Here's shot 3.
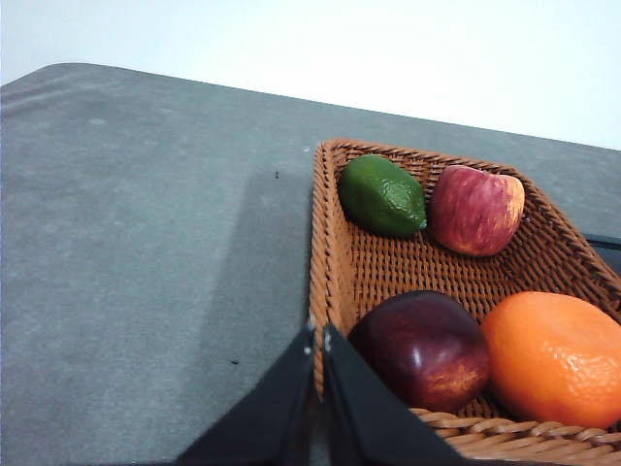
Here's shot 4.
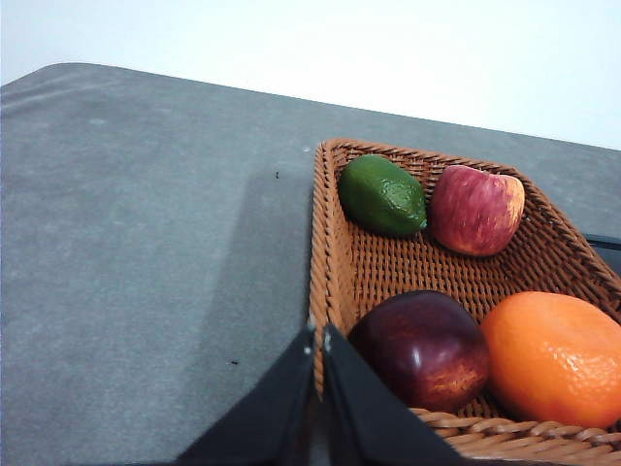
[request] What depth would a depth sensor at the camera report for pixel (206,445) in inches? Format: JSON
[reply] {"estimate_in": 2.8}
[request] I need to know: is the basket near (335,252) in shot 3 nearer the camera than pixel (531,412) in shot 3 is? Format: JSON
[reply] {"estimate": false}
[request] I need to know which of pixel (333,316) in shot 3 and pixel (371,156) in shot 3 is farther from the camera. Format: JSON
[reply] {"estimate": "pixel (371,156) in shot 3"}
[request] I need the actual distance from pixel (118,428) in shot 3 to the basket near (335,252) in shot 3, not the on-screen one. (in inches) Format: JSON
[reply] {"estimate_in": 5.5}
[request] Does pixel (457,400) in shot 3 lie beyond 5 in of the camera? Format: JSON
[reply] {"estimate": true}
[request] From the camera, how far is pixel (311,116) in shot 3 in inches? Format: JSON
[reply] {"estimate_in": 25.5}
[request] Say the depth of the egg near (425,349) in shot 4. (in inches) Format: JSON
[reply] {"estimate_in": 7.8}
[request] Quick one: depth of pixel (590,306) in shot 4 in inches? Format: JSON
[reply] {"estimate_in": 9.4}
